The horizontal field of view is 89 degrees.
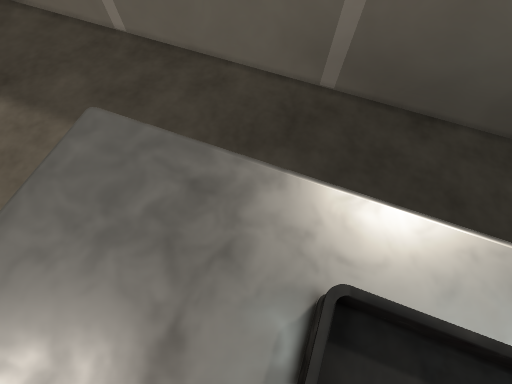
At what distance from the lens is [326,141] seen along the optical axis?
4.208ft

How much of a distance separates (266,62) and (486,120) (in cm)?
113.8

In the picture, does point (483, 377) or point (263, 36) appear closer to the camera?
point (483, 377)

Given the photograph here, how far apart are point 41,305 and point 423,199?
51.72 inches

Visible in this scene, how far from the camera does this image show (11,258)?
1.041 ft

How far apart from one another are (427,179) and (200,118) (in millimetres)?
1126

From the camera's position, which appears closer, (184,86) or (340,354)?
(340,354)

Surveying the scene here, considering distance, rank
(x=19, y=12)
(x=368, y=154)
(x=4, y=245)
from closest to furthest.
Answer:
(x=4, y=245), (x=368, y=154), (x=19, y=12)

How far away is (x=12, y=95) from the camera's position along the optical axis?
4.499 feet

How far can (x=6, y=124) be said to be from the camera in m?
1.29

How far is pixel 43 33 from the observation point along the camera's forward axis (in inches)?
62.48

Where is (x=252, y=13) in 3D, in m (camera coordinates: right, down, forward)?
(-0.016, -0.841, 1.228)

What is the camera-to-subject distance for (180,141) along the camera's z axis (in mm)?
395

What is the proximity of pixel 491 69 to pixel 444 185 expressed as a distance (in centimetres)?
50.2

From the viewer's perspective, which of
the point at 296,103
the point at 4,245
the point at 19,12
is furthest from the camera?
the point at 19,12

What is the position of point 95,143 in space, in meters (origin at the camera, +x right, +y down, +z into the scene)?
(-0.241, -0.073, 0.391)

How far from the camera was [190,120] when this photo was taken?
1.32m

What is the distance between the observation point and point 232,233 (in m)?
0.34

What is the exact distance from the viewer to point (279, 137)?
1.29m

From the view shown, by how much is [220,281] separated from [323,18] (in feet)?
4.07

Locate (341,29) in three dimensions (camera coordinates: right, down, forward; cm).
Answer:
(37.7, -71.6, 115.0)

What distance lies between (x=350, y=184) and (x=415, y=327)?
0.97 meters

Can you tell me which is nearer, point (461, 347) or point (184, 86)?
point (461, 347)
